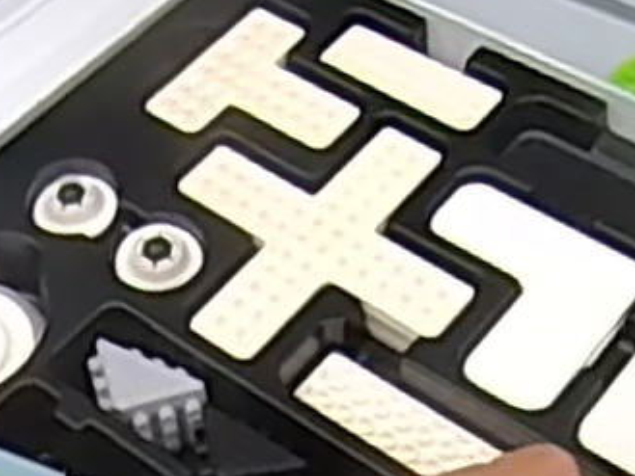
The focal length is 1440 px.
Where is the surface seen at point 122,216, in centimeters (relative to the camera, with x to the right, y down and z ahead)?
(-6.4, -0.7, 46.9)

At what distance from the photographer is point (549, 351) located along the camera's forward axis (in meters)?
0.429

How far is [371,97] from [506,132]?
0.157ft

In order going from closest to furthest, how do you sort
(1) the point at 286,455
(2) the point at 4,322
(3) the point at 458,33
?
1. (1) the point at 286,455
2. (2) the point at 4,322
3. (3) the point at 458,33

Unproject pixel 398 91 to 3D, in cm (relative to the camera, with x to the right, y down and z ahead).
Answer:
(2.8, -5.1, 50.0)

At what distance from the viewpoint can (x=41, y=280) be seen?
45.4 centimetres

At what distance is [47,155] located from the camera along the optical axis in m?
0.483

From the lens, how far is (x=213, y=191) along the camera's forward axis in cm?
47.3

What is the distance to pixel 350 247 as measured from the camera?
45.7 cm

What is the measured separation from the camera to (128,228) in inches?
18.38

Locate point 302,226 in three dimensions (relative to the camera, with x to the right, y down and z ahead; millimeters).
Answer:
(-5, -4, 462)

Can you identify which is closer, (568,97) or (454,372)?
(454,372)

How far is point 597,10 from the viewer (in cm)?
59.0

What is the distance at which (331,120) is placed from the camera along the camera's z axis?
19.40 inches

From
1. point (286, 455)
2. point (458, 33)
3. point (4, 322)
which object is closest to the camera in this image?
point (286, 455)

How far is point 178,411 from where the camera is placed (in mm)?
425

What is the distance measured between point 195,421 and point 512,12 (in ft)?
0.777

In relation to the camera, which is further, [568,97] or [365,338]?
[568,97]

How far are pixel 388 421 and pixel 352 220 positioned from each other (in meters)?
0.070

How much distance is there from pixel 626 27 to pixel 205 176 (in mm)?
197

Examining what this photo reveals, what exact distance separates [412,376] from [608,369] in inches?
2.26
